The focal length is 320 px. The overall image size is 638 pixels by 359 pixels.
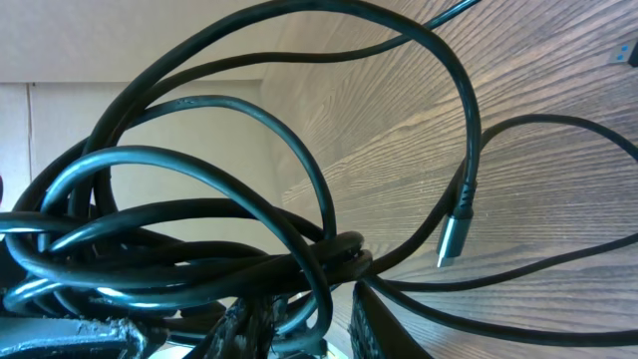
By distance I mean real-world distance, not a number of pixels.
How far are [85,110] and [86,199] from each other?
1.034m

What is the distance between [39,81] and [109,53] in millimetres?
256

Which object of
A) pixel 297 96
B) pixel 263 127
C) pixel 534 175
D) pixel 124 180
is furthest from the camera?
pixel 263 127

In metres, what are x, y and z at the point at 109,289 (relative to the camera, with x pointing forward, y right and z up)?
(0.081, -0.052, -0.028)

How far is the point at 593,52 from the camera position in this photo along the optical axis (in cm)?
22.5

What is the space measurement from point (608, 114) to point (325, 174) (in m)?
0.503

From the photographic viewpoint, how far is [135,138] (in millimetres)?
955

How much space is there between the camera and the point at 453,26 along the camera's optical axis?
331 mm

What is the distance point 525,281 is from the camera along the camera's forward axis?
29.9 centimetres

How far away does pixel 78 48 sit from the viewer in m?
0.777

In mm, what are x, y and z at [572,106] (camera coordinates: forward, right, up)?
(242, 194, 54)

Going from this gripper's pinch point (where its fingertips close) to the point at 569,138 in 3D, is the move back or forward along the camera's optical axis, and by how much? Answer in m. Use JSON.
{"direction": "forward", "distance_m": 0.152}

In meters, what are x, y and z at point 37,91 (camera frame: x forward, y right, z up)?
(0.886, -0.770, 0.240)

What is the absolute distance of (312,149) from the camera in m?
0.743

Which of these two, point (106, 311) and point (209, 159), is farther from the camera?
point (209, 159)

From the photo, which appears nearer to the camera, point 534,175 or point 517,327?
point 534,175

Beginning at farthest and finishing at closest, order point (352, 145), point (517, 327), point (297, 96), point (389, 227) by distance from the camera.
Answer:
point (297, 96) > point (352, 145) > point (389, 227) > point (517, 327)

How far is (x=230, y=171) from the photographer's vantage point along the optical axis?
3.400 ft

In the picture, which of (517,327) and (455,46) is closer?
(517,327)

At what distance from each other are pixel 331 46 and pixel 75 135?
0.776 metres

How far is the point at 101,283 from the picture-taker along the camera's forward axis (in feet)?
0.258

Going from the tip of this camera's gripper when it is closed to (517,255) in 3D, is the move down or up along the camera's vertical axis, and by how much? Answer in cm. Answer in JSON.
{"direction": "down", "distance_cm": 3.8}

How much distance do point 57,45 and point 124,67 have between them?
0.503 ft

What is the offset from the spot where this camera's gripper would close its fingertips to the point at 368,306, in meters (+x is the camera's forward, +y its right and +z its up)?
(-0.019, 0.012, 0.005)

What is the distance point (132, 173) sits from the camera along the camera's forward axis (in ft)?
3.042

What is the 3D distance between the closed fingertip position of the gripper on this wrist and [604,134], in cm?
25.1

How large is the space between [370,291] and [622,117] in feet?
0.802
